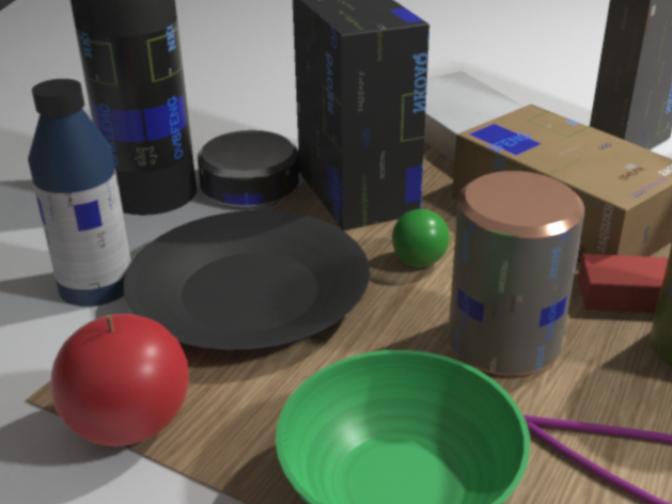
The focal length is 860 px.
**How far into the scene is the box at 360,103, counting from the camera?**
About 62.7 cm.

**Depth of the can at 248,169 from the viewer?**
About 69.7 cm.

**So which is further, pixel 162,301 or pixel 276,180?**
Pixel 276,180.

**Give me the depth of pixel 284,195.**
About 71.9 cm.

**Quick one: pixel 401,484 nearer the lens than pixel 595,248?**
Yes.

